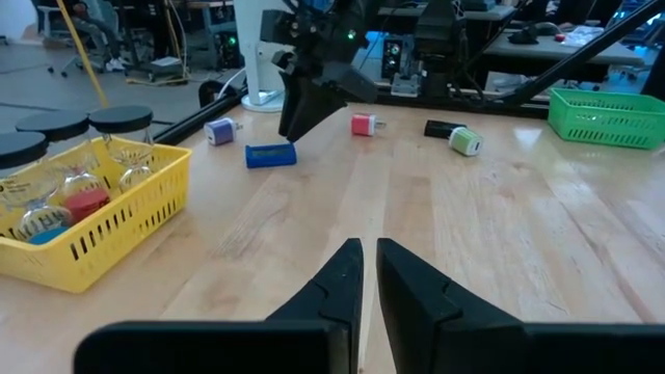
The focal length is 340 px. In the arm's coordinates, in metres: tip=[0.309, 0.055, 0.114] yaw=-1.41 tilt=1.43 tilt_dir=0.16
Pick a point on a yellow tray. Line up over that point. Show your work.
Yellow tray: at (63, 264)
Spot straight below the gripper: below the picture
Offset right in the picture ~ -0.188 m
Offset up in the picture ~ 0.081 m
Picture right, in the arm's axes = (cos(yaw), sin(yaw)) = (cos(-1.41), sin(-1.41)) = (0.160, -0.987)
Picture up, in the arm's axes = (-sin(yaw), cos(yaw)) = (0.987, 0.160)
Move = offset right * picture right + offset up * picture up = -0.188 * (0.160, -0.987) + 0.081 * (0.987, 0.160) = (0.050, 0.199) m
Goal = tip + move = (0.309, 0.055) + (0.050, 0.199) = (0.359, 0.254) m
Distance to move = sqrt(0.050**2 + 0.199**2) = 0.205 m
Already lined up (within 0.02 m)? 0.205 >= 0.02, so no
